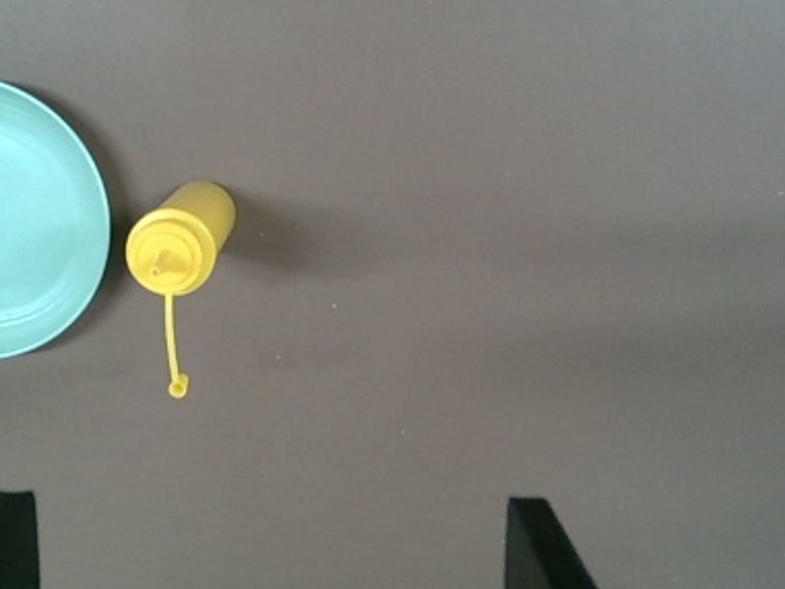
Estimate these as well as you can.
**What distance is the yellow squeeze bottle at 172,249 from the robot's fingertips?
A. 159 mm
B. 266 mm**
B

